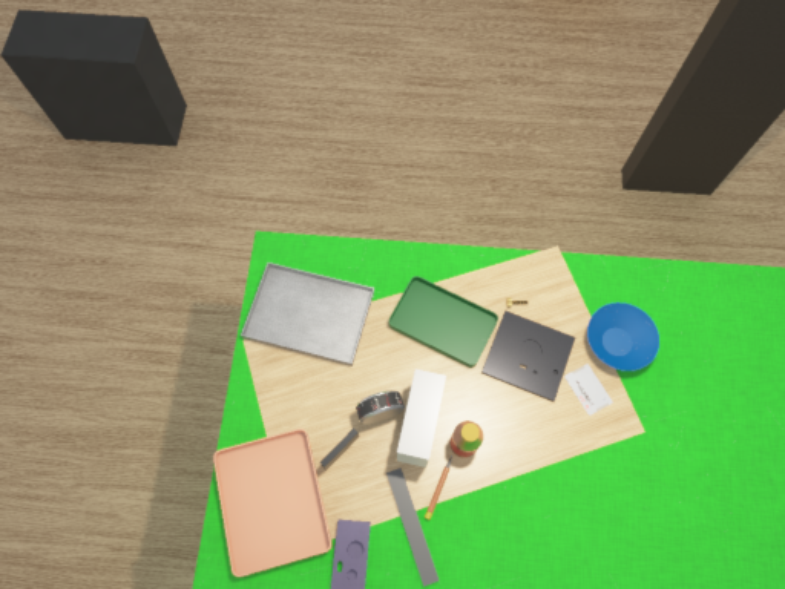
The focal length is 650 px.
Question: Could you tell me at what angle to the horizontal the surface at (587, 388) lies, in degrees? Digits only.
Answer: 0

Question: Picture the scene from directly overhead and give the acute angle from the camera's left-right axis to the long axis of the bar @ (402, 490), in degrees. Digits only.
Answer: 71

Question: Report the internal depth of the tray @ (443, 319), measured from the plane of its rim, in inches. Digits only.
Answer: 0.8

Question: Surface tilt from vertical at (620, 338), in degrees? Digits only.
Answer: 89

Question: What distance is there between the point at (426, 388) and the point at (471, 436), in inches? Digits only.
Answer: 4.4

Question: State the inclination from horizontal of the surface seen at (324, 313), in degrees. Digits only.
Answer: 0

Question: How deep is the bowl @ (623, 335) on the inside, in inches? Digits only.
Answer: 1.4

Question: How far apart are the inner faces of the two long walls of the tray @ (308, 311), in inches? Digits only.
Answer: 6.2

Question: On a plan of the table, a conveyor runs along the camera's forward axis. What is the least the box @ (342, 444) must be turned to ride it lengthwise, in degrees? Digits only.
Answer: 44

